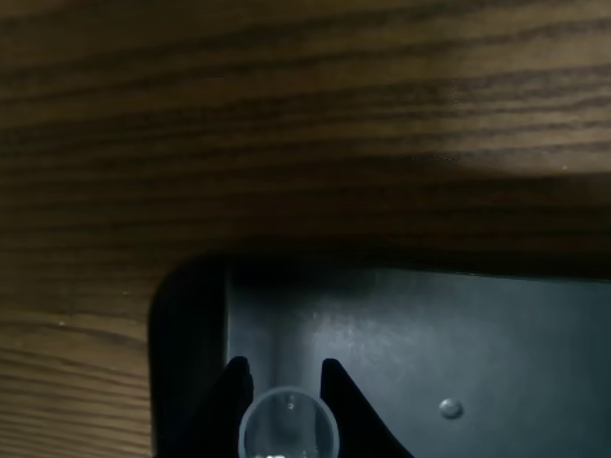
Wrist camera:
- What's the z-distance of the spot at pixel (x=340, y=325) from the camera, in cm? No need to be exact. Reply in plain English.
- From the viewpoint of this photo, the spot at pixel (x=340, y=325) is 14 cm away.
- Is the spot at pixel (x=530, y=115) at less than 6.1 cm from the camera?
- no
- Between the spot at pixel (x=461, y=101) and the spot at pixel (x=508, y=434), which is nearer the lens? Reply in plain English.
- Of the spot at pixel (x=508, y=434) and the spot at pixel (x=461, y=101), the camera is closer to the spot at pixel (x=461, y=101).
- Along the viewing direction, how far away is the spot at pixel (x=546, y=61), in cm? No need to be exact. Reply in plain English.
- The z-distance from the camera to the spot at pixel (x=546, y=61) is 13 cm.
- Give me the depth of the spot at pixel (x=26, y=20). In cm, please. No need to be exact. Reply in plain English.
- Judging by eye, the spot at pixel (x=26, y=20) is 13 cm from the camera.
